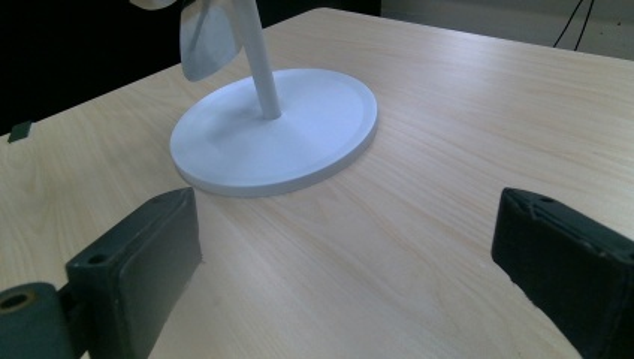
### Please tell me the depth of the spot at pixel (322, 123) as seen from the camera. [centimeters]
approximately 30.5 cm

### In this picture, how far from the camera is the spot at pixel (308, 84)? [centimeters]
approximately 36.3 cm

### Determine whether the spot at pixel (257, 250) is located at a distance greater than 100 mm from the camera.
yes

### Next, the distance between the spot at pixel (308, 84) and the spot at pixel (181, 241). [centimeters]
approximately 31.0 cm

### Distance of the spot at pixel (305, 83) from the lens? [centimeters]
approximately 36.8 cm

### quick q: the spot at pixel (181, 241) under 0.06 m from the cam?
no

